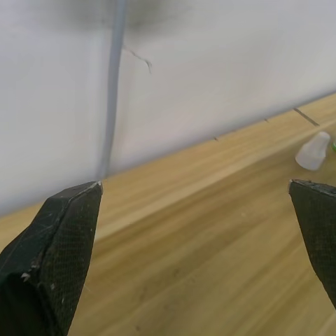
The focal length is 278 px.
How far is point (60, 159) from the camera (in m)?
0.21
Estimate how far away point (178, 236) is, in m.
0.22
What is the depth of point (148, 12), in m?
0.19
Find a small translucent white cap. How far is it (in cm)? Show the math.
Location: (313, 150)
Opposite edges: (303, 167), (326, 132)
Span in the image = √((326 - 303)² + (167 - 132)²) = 42 px
Actual span ≈ 4.4 cm
Depth = focal length × actual span / span in the image = 278 × 4.4 / 42 = 29.1 cm
